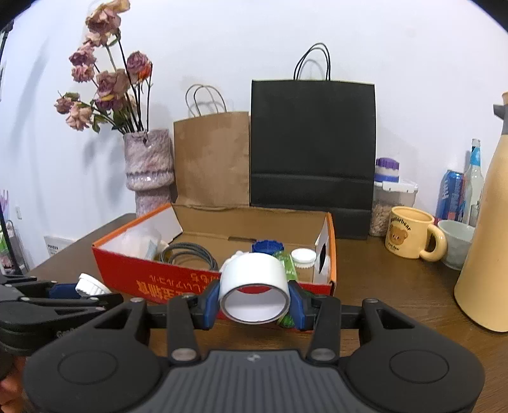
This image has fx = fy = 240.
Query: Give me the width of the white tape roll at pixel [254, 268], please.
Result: About 3.8cm, judging by the image.
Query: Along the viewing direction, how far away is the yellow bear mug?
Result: 35.8cm.
